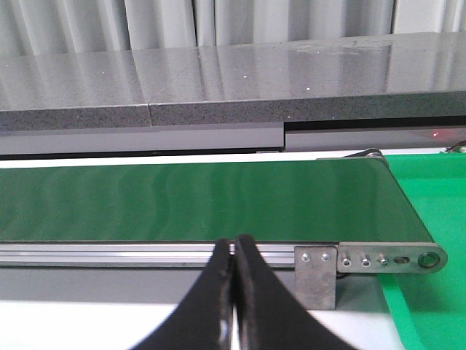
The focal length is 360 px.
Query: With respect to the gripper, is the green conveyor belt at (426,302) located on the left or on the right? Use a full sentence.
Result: To bring the tool in line with the green conveyor belt at (426,302), nudge it right.
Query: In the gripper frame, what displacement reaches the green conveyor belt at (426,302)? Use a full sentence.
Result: The TCP reaches the green conveyor belt at (426,302) after a tool-frame translation of 6.5 inches right, 5.9 inches down and 6.1 inches forward.
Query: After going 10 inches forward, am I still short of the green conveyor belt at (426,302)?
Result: Nope
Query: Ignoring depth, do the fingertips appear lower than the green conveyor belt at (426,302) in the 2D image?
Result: Nope.
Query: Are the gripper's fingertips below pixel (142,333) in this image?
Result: Nope.
